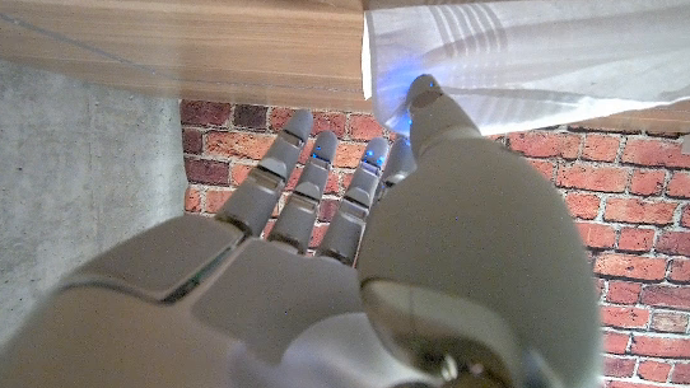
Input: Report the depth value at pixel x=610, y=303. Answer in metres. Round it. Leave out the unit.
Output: 0.74
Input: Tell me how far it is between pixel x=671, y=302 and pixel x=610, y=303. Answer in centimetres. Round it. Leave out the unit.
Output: 16
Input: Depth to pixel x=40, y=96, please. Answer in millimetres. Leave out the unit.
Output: 490
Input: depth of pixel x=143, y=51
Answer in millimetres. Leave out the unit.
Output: 323
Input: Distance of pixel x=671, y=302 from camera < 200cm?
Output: yes
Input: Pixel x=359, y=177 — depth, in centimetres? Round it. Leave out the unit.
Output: 15
